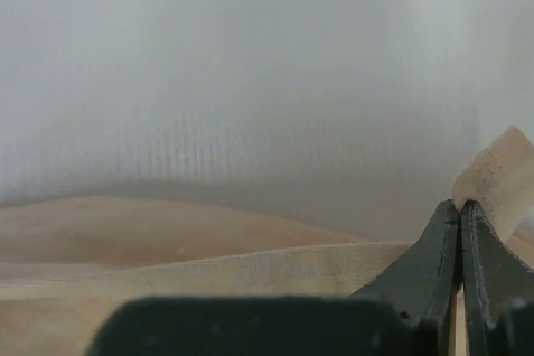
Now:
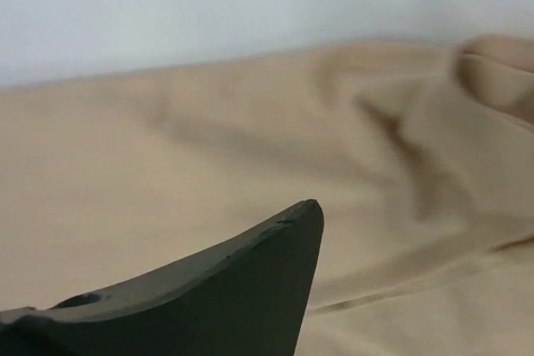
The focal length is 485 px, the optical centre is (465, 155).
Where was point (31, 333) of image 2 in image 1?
on the gripper
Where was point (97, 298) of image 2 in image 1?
on the gripper
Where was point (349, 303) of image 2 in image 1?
out of view
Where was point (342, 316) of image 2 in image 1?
out of view
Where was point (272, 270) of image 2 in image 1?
on the gripper
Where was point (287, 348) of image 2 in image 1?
on the gripper
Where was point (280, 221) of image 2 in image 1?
on the gripper
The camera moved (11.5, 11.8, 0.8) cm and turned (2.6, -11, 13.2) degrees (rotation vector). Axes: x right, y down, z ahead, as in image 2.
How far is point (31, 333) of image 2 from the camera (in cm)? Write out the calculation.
Match in image 1: it moves with the camera, so can't triangulate
Depth ~ 5.1 cm
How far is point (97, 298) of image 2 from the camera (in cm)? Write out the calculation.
Match in image 1: it moves with the camera, so can't triangulate
Depth ~ 7.5 cm
